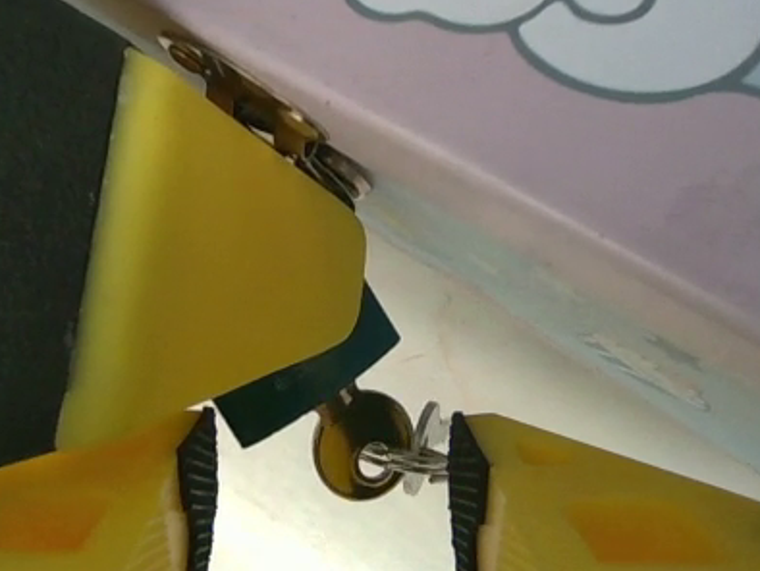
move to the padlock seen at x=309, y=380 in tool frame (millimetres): left 3, up 8, forward 3
